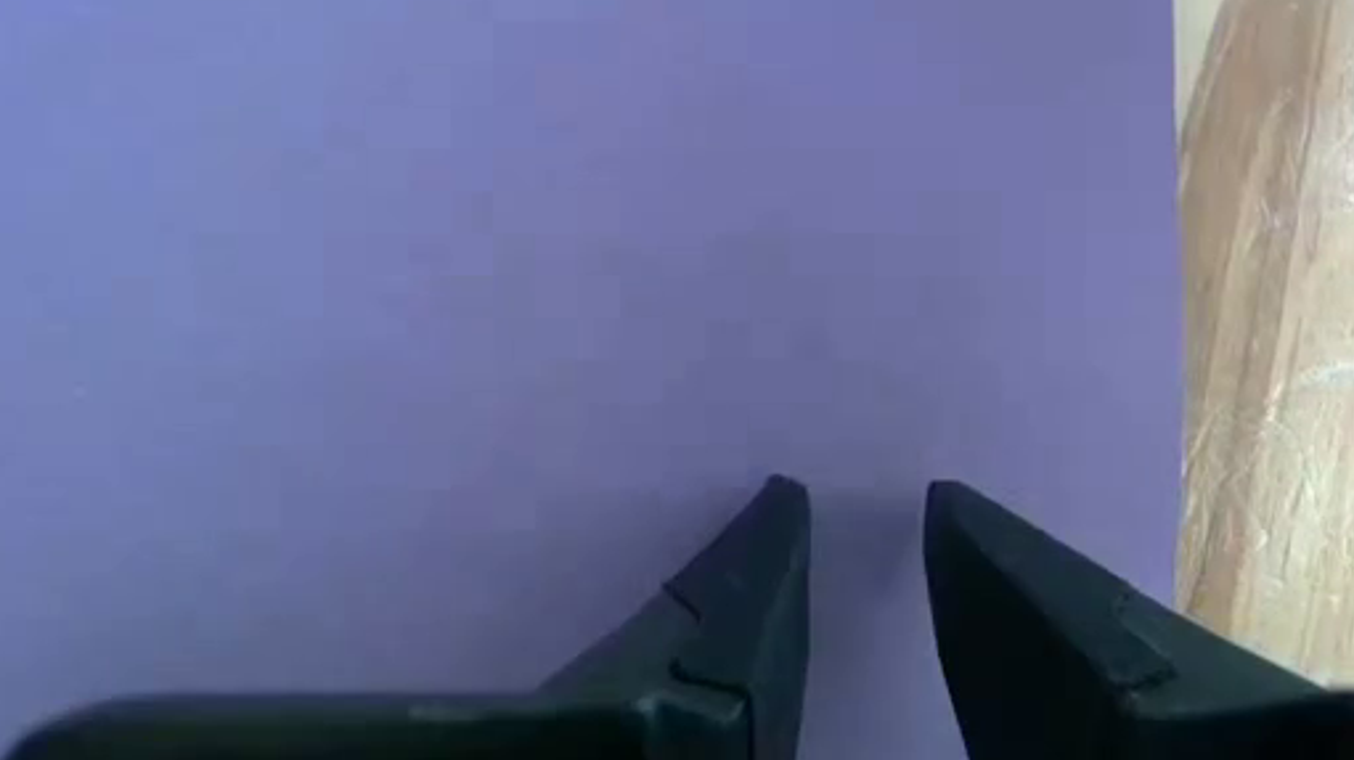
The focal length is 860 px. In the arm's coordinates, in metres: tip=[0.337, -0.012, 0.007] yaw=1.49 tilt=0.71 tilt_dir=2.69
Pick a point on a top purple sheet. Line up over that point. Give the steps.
Top purple sheet: pixel (854, 425)
Where the gripper would land: (872, 531)
Error right in the picture ~ -0.003 m
Error up in the picture ~ 0.014 m
Picture right, in the arm's axes = (cos(yaw), sin(yaw)) = (cos(1.49), sin(1.49)) = (0.081, 0.997)
Picture up, in the arm's axes = (-sin(yaw), cos(yaw)) = (-0.997, 0.081)
Move = error right * picture right + error up * picture up = -0.003 * (0.081, 0.997) + 0.014 * (-0.997, 0.081) = (-0.014, -0.002) m
Target = tip + move = (0.337, -0.012) + (-0.014, -0.002) = (0.323, -0.014) m
Length of the move = sqrt((-0.014)**2 + (-0.002)**2) = 0.014 m
Lined up already (within 0.02 m)? 0.014 < 0.02, so yes
